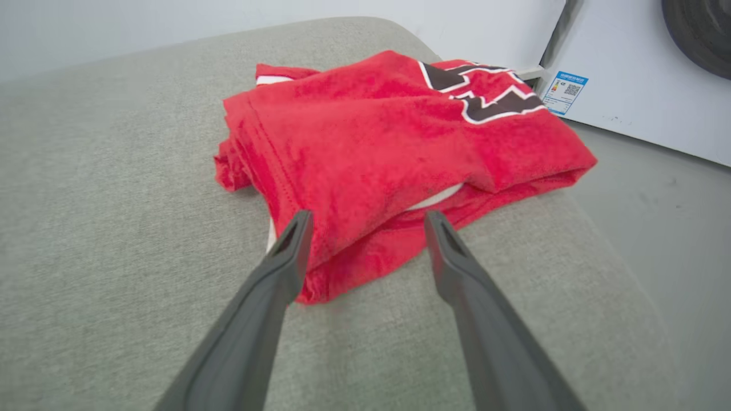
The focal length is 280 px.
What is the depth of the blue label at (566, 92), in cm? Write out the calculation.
Physical size ≈ 7.6 cm
Opposite edges: (551, 82), (575, 99)
Size in pixels = √((575 - 551)² + (99 - 82)²) = 29 px
Depth = focal length · physical size / size in pixels = 280 · 7.6 / 29 = 73.4 cm
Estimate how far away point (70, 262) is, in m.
0.15
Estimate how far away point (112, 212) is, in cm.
16.4
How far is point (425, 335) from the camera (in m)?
0.14
